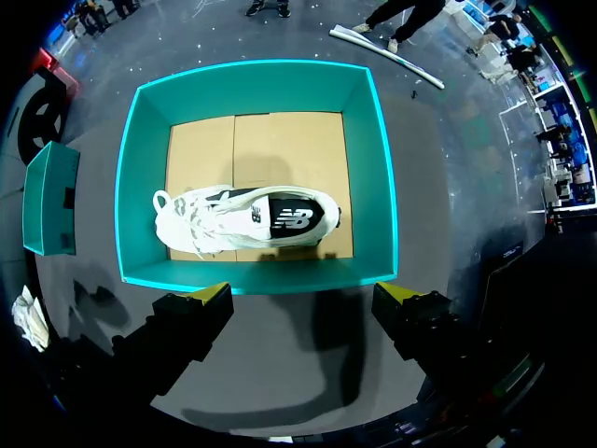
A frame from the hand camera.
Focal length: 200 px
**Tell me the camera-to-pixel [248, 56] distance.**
108.1 cm.

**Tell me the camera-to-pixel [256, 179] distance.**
33.7 cm.

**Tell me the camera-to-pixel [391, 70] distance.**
128.9 cm.

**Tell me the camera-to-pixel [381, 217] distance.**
24.5 cm.

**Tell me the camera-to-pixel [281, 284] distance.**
21.4 cm.

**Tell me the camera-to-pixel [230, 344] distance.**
31.7 cm.

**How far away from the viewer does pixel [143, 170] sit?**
24.0 cm.

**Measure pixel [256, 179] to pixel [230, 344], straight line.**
33.1 cm.

